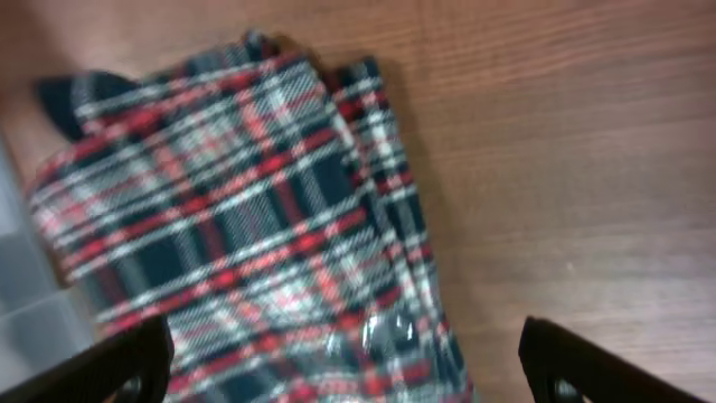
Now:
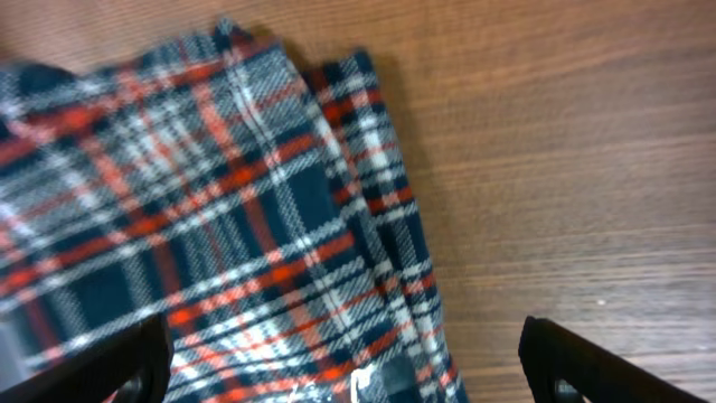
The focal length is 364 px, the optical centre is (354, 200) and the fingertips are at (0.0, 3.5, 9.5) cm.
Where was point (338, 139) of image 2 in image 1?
[351, 132]
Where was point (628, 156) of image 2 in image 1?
[591, 145]
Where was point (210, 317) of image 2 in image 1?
[250, 278]
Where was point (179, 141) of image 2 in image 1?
[224, 135]
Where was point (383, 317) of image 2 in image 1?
[389, 277]
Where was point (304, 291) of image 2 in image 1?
[325, 256]
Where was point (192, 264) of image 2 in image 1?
[234, 235]
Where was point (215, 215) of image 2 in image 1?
[252, 195]
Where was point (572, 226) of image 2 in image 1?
[545, 204]
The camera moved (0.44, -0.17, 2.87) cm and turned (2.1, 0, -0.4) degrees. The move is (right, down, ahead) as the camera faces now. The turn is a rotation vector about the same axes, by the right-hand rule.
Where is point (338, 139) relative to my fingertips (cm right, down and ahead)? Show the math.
Same point in image 1: (351, 132)
Lens distortion: small
Corrected for the turn = (351, 132) rotated by (-2.1, 0, 0.4) degrees = (351, 146)
Parallax in x = 351 - 338 = 13 px
Pixels from centre = 351 - 354 = -3 px
Depth = (focal length * move right - pixels from centre * move ahead) / parallax = (364 * 0.44 - (-3) * 2.87) / 13 = (160.16 - (-8.61)) / 13 = 168.77 / 13 = 13.0 cm
Right of the camera = (x - centre x) * depth / focal length = (338 - 354) * 13.0 / 364 = -0.6 cm
Down from the camera = (y - centre y) * depth / focal length = (139 - 200) * 13.0 / 364 = -2.2 cm
From the fingertips = (right, down, depth) - fingertips = (-0.6, -2.2, 13.0) - (0.0, 3.5, 9.5) = (-0.6, -5.7, 3.5) cm
If I closed now, would that point be between the fingertips? no
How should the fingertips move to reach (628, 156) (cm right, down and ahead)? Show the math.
Same point in image 1: (591, 145)
Lens distortion: small
Corrected for the turn = (591, 145) rotated by (-2.1, 0, 0.4) degrees = (590, 160)
Parallax in x = 590 - 628 = -38 px
Pixels from centre = 590 - 354 = 236 px
Depth = (focal length * move right - pixels from centre * move ahead) / parallax = (364 * 0.44 - 236 * 2.87) / (-38) = (160.16 - 677.32) / (-38) = -517.16 / (-38) = 13.6 cm
Right of the camera ~ 10.4 cm
Down from the camera ~ -1.7 cm
From the fingertips = (right, down, depth) - fingertips = (10.4, -1.7, 13.6) - (0.0, 3.5, 9.5) = (10.4, -5.2, 4.1) cm
If I closed now, would that point be between the fingertips? no
